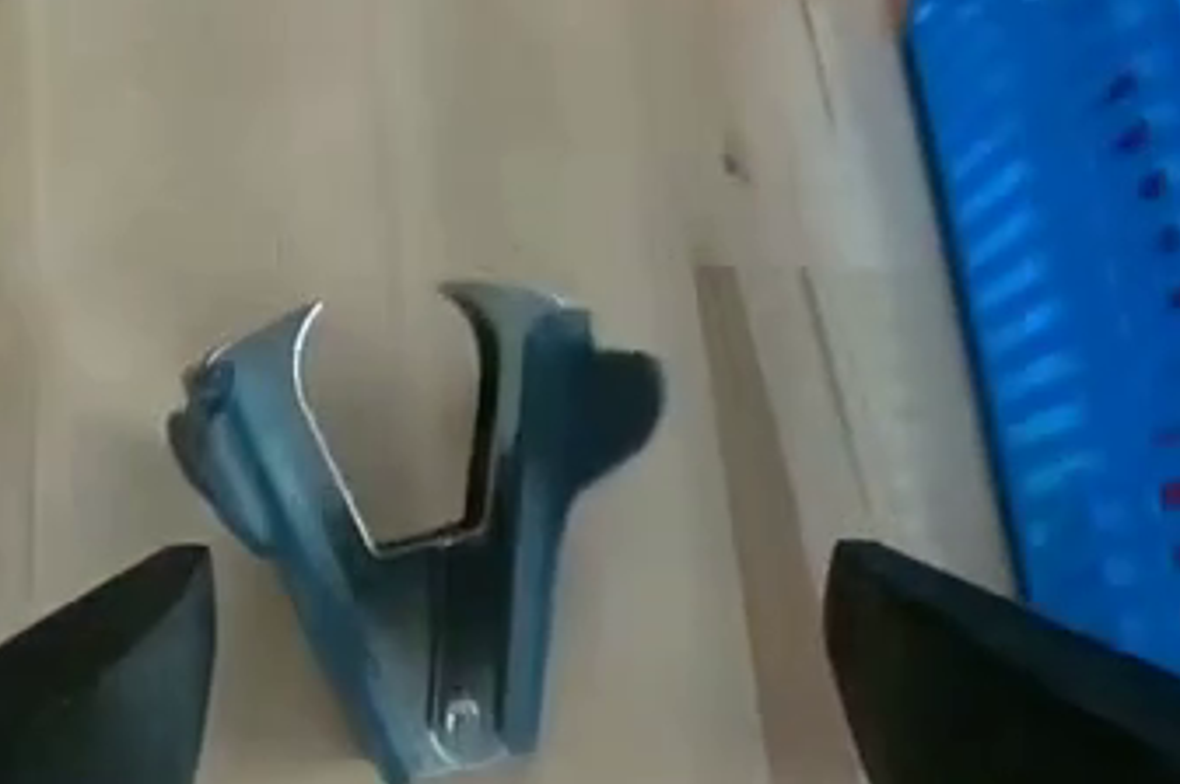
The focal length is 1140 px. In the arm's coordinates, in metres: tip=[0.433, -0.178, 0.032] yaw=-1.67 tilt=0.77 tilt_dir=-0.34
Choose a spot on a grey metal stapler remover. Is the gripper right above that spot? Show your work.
Grey metal stapler remover: pixel (488, 624)
Spot straight below the gripper: (490, 620)
Offset right in the picture ≈ 0.000 m
Offset up in the picture ≈ -0.001 m
Picture right, in the arm's axes = (cos(yaw), sin(yaw)) = (cos(-1.67), sin(-1.67)) = (-0.099, -0.995)
Picture up, in the arm's axes = (-sin(yaw), cos(yaw)) = (0.995, -0.099)
Move = offset right · picture right + offset up · picture up = 0.000 · (-0.099, -0.995) + (-0.001) · (0.995, -0.099) = (-0.001, 0.000) m
Target = tip + move = (0.433, -0.178) + (-0.001, 0.000) = (0.432, -0.178) m
Length of the move = √((-0.001)² + 0.000²) = 0.001 m
Lined up (within 0.02 m)? 0.001 < 0.02, so yes
